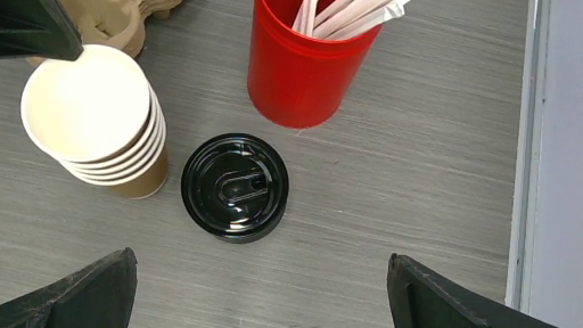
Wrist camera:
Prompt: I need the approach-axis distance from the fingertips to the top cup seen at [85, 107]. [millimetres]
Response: 175

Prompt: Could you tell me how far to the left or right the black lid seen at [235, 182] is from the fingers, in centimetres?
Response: left: 2.7

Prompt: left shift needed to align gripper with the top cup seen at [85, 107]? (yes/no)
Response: yes

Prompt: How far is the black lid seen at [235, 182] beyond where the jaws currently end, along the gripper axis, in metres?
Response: 0.185

